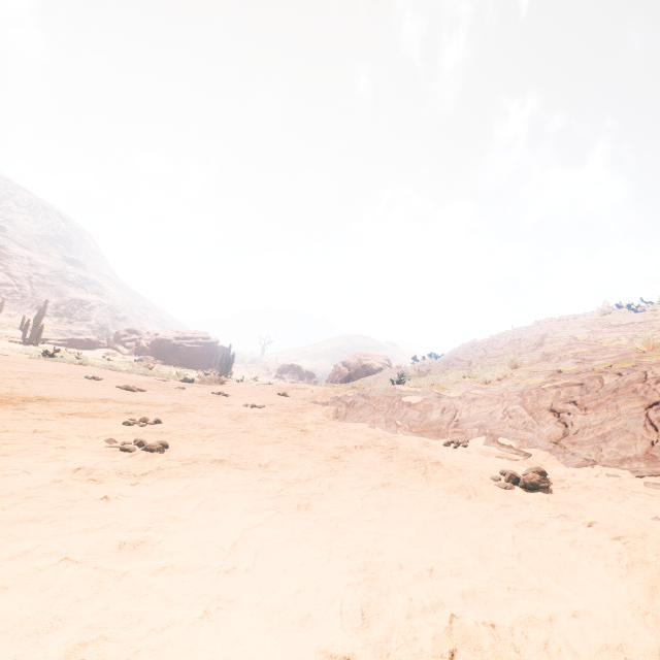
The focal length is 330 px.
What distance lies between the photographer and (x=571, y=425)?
537cm

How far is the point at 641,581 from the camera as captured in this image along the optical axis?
225 centimetres

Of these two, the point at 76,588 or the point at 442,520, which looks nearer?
the point at 76,588

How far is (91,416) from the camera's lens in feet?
16.3

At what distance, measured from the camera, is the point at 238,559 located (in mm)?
1936

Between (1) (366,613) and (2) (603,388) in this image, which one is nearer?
(1) (366,613)

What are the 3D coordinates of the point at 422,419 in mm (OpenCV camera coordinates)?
(2111, 2040, 7547)

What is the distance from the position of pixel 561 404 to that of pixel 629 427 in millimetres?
1217

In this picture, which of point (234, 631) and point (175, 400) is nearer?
point (234, 631)

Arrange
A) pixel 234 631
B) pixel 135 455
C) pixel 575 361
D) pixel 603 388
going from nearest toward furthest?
1. pixel 234 631
2. pixel 135 455
3. pixel 603 388
4. pixel 575 361

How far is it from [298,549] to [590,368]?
7224 mm

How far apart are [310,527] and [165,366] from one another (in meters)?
31.8

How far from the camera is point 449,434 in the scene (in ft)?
21.9

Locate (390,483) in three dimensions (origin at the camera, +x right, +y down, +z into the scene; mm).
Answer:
(722, 1834, 3951)

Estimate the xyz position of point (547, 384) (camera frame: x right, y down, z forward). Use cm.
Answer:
(449, 112, 682)

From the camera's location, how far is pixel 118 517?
7.02ft

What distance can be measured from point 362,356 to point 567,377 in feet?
74.7

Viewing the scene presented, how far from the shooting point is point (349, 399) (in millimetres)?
10062

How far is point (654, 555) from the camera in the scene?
2.53m

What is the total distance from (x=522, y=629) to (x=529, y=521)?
1629mm

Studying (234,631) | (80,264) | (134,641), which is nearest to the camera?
(134,641)

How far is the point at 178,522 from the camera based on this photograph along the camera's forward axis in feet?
7.33

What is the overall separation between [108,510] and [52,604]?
3.00 feet
